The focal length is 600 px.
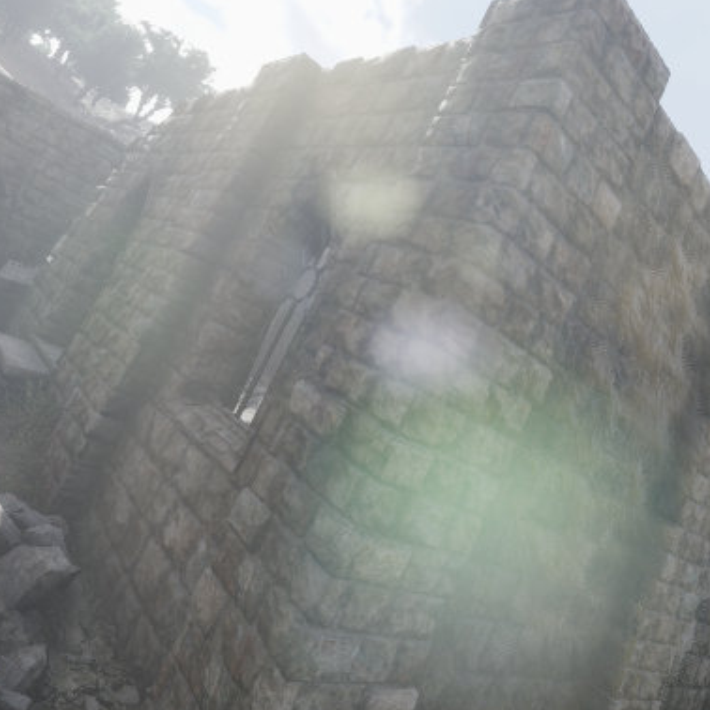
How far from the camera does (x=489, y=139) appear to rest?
463cm

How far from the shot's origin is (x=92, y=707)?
5.45 meters

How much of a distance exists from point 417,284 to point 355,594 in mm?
2219

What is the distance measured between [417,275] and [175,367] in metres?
4.37

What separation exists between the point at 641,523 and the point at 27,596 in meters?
6.32

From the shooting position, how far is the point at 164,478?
7085mm

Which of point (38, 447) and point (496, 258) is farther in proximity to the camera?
point (38, 447)

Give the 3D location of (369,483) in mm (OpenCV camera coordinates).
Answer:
(113, 843, 4294)

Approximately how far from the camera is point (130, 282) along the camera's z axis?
10493 millimetres

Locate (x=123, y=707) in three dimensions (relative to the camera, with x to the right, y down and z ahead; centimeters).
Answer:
(-184, 278, 551)

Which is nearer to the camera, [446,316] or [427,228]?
[446,316]

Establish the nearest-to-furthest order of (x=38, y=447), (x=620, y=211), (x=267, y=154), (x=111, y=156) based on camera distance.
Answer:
1. (x=620, y=211)
2. (x=267, y=154)
3. (x=38, y=447)
4. (x=111, y=156)

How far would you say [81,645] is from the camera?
6.16 m

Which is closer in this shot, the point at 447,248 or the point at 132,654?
the point at 447,248

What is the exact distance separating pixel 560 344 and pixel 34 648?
5033 millimetres

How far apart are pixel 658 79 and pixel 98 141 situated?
54.1 ft

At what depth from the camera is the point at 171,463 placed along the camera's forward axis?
7091mm

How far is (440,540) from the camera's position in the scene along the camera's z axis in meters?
4.77

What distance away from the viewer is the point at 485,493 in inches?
195

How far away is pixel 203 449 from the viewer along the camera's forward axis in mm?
6705

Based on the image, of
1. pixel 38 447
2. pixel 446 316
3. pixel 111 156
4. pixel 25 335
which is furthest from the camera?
pixel 111 156

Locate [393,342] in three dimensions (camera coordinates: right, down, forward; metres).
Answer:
(0.31, -0.12, 4.61)

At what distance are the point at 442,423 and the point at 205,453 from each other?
313 cm
